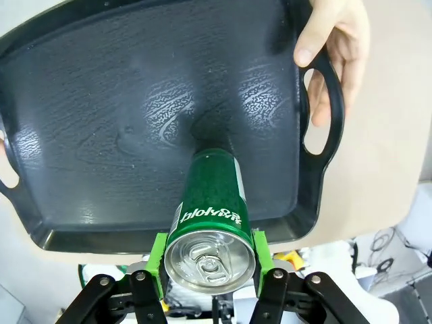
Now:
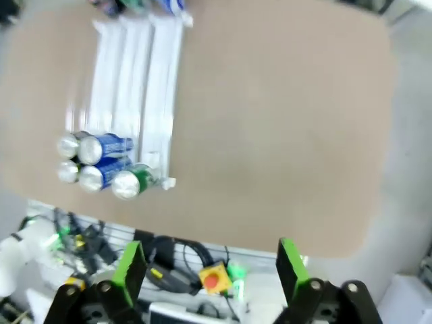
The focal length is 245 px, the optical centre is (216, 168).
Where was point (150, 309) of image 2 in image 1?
[234, 299]
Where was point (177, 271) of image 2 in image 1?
hidden
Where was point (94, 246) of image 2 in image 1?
hidden
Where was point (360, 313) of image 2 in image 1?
on the gripper
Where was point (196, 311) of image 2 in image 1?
hidden
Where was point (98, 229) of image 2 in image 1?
hidden
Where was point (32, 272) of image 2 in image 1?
[78, 280]
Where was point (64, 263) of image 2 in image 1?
hidden
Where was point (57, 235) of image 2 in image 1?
[122, 272]
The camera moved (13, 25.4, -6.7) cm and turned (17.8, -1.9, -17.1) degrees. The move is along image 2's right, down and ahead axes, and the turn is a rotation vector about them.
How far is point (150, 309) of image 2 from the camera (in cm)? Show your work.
In image 1: (234, 299)
Lens distortion: too large to triangulate
Depth ≈ 71.6 cm
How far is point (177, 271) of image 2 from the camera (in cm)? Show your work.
In image 1: hidden, so can't triangulate
Depth ≈ 71.9 cm
